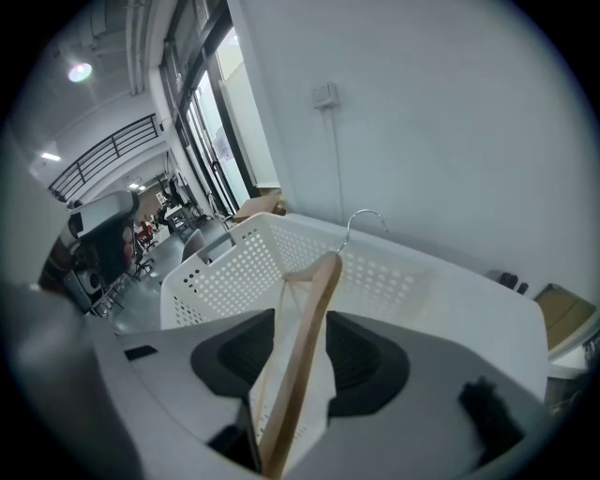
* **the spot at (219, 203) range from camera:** 106.5 inches
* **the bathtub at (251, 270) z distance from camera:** not in the image
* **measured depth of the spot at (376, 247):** 6.3 inches
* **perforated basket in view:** yes
